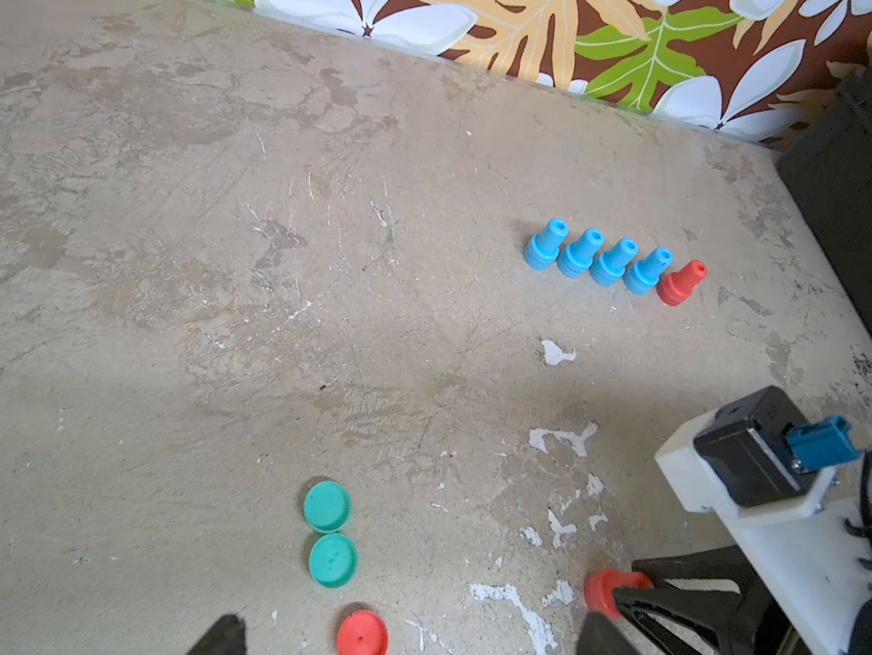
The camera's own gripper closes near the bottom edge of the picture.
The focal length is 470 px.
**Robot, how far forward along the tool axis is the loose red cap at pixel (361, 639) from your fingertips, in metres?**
I'd say 0.10 m.

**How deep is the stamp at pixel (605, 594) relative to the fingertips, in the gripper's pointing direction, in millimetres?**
Close to 132 mm.

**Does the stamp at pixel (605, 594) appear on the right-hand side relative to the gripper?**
yes

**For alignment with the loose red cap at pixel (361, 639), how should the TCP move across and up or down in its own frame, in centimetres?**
It's 3 cm to the left and 14 cm down in the gripper's frame.

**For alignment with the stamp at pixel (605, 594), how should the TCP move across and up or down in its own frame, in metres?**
To center the stamp at pixel (605, 594) on the tool axis, the gripper moves 0.11 m to the right and 0.15 m down.

